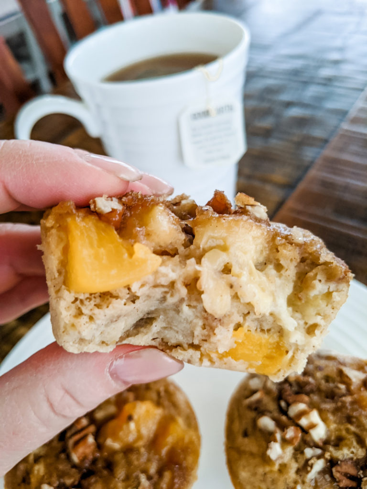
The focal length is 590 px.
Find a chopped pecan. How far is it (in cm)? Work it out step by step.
Location: (81, 442)
Edges: (81, 418), (82, 466)
Size in the image = √((82 - 81)² + (466 - 418)²) = 48 px
Physical size ≈ 1.6 cm
Depth = focal length × physical size / size in the image = 590 × 1.6 / 48 = 19.7 cm
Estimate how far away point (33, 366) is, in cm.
16.8
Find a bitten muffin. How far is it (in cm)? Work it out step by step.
Location: (190, 282)
Edges: (43, 260), (342, 302)
Size in the image = √((342 - 43)² + (302 - 260)²) = 302 px
Physical size ≈ 7.9 cm
Depth = focal length × physical size / size in the image = 590 × 7.9 / 302 = 15.4 cm
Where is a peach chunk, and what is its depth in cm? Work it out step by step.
Location: (103, 257)
Edges: (69, 245), (151, 272)
Size in the image = √((151 - 69)² + (272 - 245)²) = 86 px
Physical size ≈ 2.2 cm
Depth = focal length × physical size / size in the image = 590 × 2.2 / 86 = 15.1 cm
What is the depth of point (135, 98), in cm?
21.2
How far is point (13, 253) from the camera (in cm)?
22.8
